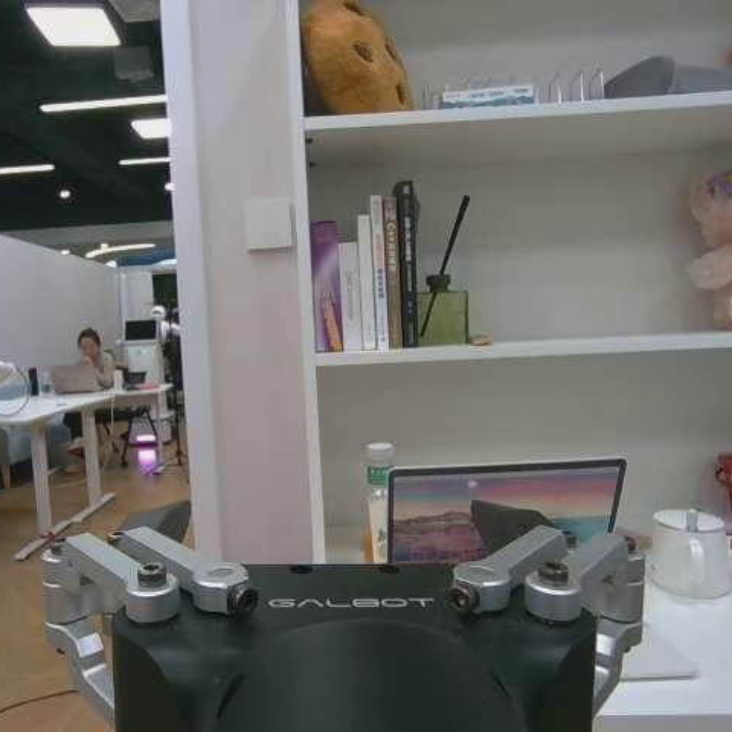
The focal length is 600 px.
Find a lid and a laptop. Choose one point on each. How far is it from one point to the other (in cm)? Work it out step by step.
Lid: pixel (683, 519), depth ≈ 83.3 cm
Laptop: pixel (571, 494), depth ≈ 76.6 cm
Gap across the image ≈ 19.6 cm
Depth gap = 83.3 - 76.6 = 6.7 cm
Total distance = √(gap across the image² + depth gap²) = √(19.6² + 6.7²) = 20.7 cm
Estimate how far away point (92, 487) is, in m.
3.787
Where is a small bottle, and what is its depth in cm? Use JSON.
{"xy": [378, 450], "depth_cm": 89.7}
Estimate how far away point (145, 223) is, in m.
5.871
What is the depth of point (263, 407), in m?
1.164
